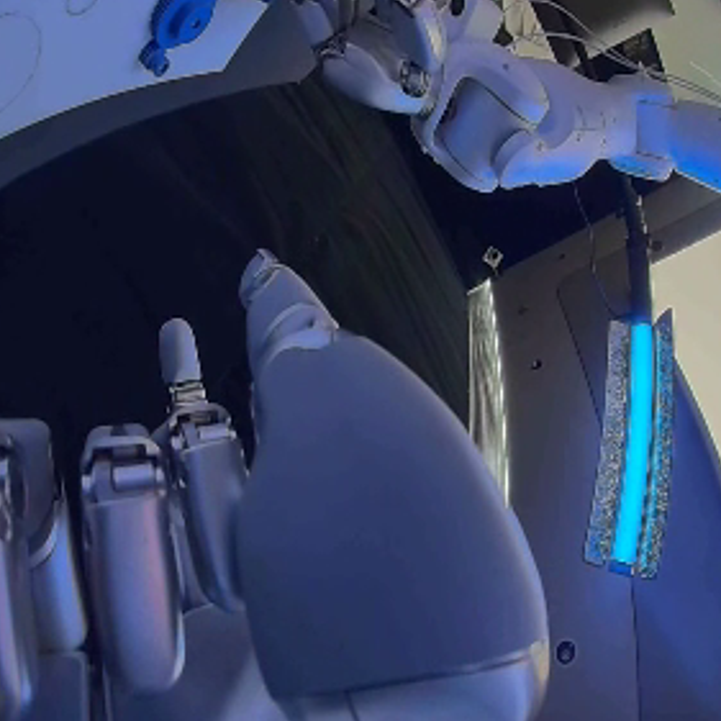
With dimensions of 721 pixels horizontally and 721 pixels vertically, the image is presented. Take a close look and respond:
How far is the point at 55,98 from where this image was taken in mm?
157

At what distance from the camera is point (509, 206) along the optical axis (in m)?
2.889

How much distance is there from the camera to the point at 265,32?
38.6 cm

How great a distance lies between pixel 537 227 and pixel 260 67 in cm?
302.3

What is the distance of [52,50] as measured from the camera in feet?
0.407

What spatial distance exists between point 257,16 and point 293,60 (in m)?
0.286

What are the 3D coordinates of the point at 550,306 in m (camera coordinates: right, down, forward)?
(1.431, -0.331, 2.451)

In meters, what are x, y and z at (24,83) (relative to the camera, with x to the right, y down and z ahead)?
(-0.195, -0.149, 0.121)

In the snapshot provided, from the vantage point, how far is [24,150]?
0.560ft

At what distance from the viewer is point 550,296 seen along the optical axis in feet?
8.258

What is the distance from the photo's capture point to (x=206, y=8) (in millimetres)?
206

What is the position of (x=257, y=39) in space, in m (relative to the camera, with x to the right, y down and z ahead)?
(-0.120, -0.358, 0.390)

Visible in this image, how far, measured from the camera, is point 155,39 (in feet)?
0.650

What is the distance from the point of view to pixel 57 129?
0.196m
